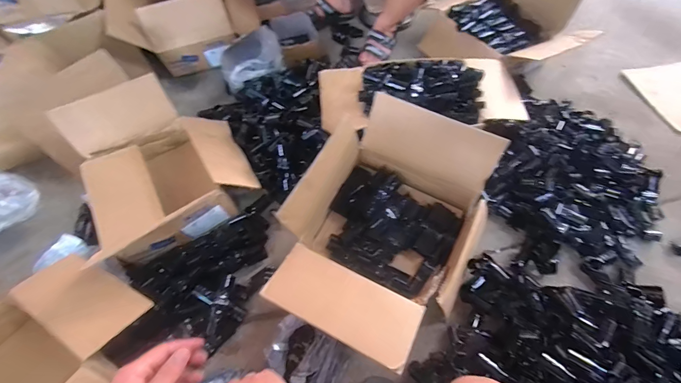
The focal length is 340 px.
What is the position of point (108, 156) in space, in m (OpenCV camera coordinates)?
(-0.635, -0.098, 0.949)

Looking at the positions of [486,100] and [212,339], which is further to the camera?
[486,100]

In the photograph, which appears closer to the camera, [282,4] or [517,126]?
[517,126]

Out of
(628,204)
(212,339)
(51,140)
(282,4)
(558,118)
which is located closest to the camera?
(212,339)

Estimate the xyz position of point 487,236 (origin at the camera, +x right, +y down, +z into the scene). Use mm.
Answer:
(388, 117, 876)

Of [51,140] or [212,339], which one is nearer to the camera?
[212,339]

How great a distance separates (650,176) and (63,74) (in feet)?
5.481

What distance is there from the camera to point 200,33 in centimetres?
115.6

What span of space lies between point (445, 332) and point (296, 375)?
0.331 meters

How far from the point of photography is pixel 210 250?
2.724ft

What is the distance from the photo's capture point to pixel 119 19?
1171 millimetres

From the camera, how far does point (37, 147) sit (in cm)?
109.1

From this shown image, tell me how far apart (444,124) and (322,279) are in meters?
0.449

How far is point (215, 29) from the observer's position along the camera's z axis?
117.0 centimetres

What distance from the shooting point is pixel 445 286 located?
690 millimetres

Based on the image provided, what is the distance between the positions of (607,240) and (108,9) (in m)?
1.629

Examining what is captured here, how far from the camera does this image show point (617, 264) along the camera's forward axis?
795 millimetres

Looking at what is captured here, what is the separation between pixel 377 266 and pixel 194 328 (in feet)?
1.387

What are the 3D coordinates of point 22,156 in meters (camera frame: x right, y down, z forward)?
(-1.004, -0.111, 1.107)

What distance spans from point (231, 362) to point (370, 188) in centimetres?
50.4

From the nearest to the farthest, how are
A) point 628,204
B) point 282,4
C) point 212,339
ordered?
point 212,339 < point 628,204 < point 282,4

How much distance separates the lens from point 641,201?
2.841 feet

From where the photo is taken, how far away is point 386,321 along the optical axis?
65.3cm
